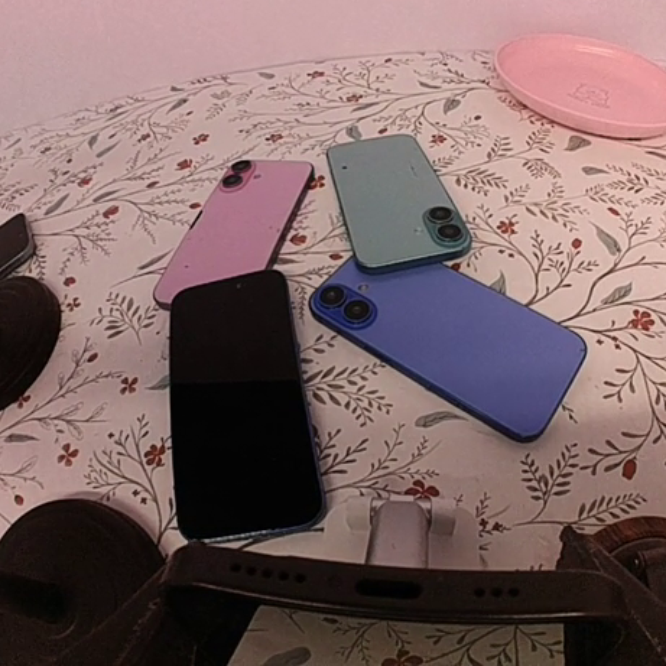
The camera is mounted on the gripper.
How long do you think the blue phone @ (478, 348) is? 145mm
Which object, the black phone @ (244, 452) or the teal phone @ (402, 218), has more distance to the camera? The teal phone
distance camera the pink phone @ (239, 231) 312mm
